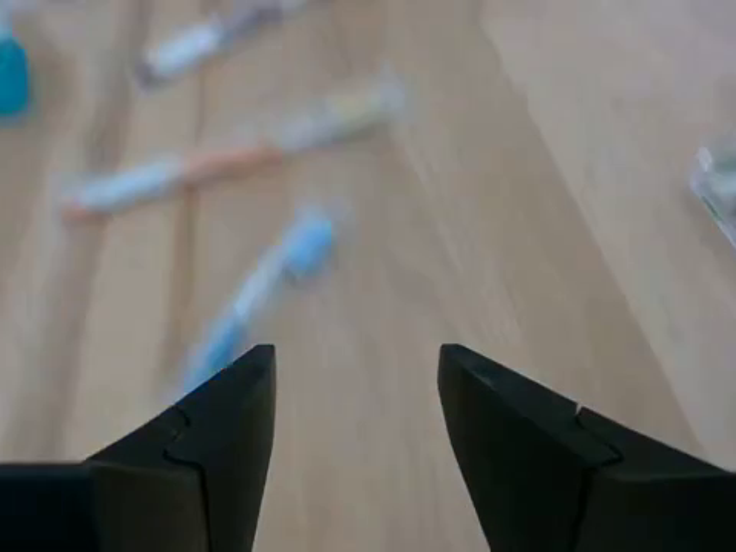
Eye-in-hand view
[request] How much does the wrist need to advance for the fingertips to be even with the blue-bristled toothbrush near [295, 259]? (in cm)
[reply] 11.5 cm
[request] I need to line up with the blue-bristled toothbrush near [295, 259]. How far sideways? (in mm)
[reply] left: 17 mm
